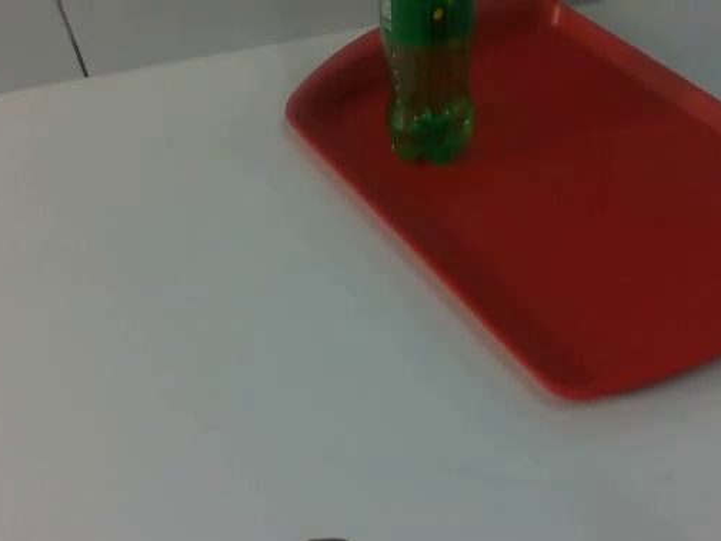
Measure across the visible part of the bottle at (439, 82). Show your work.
Actual size ≈ 5.1 cm
Endpoints: (391, 82), (469, 82)
Size in the image = 469 − 391 = 78 px
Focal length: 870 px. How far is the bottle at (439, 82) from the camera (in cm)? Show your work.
Depth = focal length × actual size / size in the image = 870 × 5.1 / 78 = 56.9 cm
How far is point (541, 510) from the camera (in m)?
0.442
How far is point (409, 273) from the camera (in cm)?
55.3
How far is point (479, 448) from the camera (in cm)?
46.7
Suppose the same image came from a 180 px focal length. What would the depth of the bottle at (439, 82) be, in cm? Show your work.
Depth = focal length × actual size / size in the image = 180 × 5.1 / 78 = 11.8 cm
